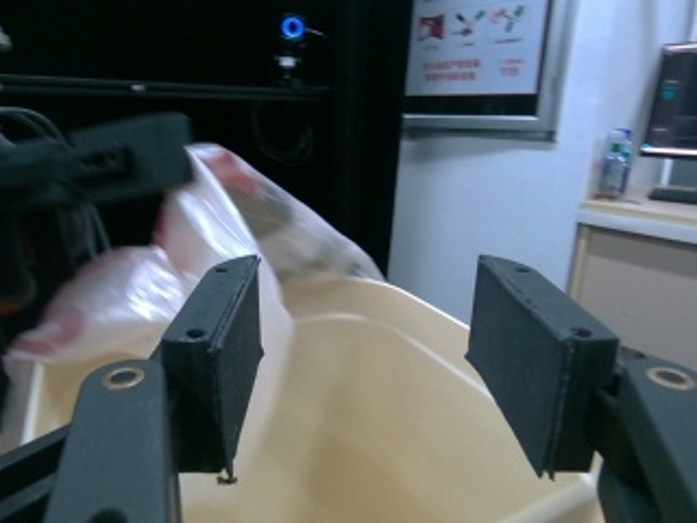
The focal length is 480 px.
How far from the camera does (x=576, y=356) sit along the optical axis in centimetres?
7.1

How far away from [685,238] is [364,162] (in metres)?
0.95

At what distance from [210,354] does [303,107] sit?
5.491 feet

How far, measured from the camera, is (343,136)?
1.61 metres

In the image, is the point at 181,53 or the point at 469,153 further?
the point at 469,153

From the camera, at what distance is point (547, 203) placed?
1500mm

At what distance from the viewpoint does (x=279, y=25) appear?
1489 millimetres

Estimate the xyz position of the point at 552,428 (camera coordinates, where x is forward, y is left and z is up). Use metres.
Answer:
(0.075, -0.032, -0.026)

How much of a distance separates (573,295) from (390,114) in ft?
2.71

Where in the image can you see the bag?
(194, 251)

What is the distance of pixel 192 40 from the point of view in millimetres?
1319

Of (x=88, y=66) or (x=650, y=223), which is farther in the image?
(x=650, y=223)

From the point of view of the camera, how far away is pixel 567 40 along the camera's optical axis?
134.8cm

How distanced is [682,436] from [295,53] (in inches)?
64.64

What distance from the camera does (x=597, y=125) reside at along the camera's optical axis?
137.3 cm

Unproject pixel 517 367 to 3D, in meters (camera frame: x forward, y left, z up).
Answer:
(0.085, -0.030, -0.019)

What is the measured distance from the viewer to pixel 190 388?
0.07 meters

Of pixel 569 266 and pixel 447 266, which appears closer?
pixel 569 266
